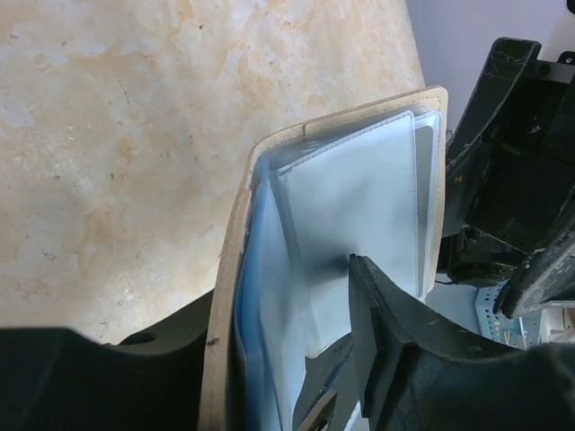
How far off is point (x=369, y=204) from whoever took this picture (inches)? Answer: approximately 5.6 inches
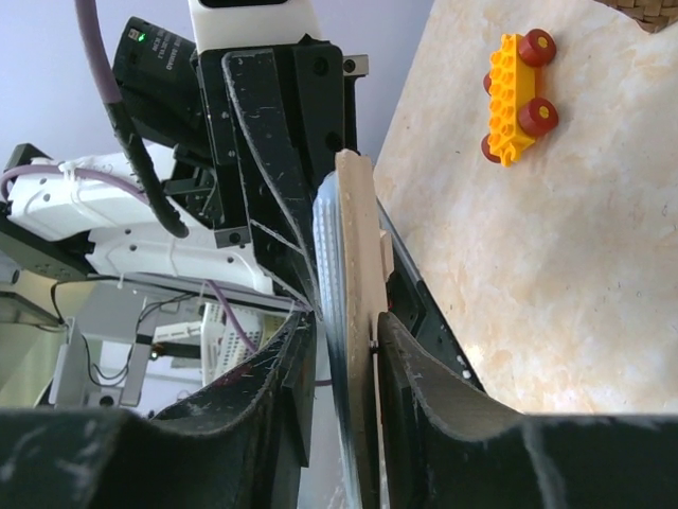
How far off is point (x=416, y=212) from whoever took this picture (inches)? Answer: approximately 21.7 inches
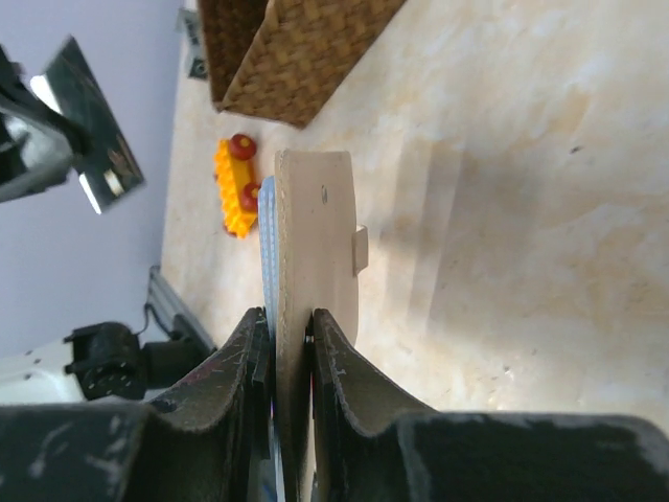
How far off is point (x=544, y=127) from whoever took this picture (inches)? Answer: approximately 8.3 inches
